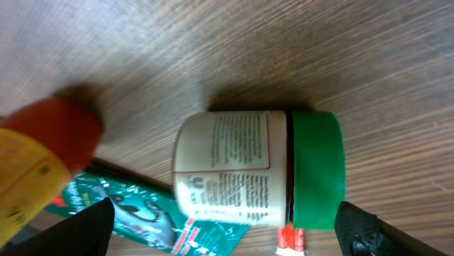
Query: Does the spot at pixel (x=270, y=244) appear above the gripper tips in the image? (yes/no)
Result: No.
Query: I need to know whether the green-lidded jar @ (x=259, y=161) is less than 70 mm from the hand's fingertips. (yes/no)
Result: Yes
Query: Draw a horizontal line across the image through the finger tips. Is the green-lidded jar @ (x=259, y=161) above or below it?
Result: In the image, the green-lidded jar @ (x=259, y=161) is above the finger tips.
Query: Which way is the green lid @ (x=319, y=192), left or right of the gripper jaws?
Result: I'm going with right.
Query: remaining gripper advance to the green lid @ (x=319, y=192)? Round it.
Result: I'd say 2 cm.
